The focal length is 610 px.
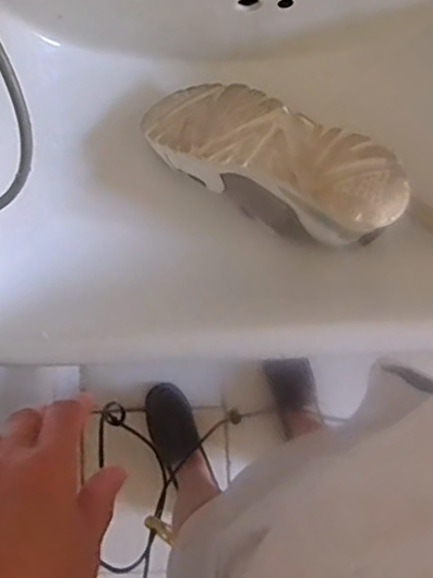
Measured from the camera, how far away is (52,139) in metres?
0.598

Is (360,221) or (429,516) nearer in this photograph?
(429,516)

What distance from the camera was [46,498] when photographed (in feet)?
1.024

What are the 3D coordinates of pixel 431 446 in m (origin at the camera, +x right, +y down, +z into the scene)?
(0.110, 0.078, 0.347)

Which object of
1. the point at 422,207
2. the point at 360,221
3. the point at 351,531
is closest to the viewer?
the point at 351,531

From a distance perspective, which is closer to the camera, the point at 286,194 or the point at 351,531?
the point at 351,531

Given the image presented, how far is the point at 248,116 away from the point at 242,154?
4.7 cm

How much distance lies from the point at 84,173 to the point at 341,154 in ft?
0.859

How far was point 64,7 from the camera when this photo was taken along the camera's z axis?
1.853 ft

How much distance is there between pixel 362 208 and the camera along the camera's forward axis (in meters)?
0.555

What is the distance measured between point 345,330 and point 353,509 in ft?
1.041

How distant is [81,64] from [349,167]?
29.5 cm

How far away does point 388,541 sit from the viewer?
0.317 meters

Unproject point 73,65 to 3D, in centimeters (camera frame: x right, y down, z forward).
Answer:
(-15.0, -23.3, 59.9)

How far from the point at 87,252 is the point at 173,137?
0.147m

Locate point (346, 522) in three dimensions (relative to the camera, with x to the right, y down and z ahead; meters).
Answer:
(0.066, 0.117, 0.351)

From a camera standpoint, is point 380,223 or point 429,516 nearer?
point 429,516

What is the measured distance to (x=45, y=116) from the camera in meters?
0.589

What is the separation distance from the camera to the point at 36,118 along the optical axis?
0.584 m

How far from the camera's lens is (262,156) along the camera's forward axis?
592mm

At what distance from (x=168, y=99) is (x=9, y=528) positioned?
46.8 centimetres

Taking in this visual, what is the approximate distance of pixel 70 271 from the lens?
23.91 inches

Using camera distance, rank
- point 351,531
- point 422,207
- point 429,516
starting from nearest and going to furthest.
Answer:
point 429,516 < point 351,531 < point 422,207
